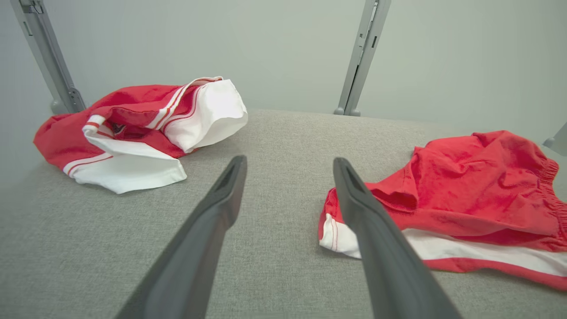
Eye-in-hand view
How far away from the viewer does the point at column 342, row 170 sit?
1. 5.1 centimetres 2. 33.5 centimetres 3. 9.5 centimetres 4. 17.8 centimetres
3
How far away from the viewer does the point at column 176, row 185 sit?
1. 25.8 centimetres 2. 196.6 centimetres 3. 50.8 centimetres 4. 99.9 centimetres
1
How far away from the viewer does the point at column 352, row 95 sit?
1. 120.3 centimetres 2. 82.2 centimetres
2
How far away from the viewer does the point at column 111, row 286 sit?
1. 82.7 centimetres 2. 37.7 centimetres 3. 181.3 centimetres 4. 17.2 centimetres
4
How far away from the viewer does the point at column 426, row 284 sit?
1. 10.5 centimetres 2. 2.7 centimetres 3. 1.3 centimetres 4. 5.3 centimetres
4
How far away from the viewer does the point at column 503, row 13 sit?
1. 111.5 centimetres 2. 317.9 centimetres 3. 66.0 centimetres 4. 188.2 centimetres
3
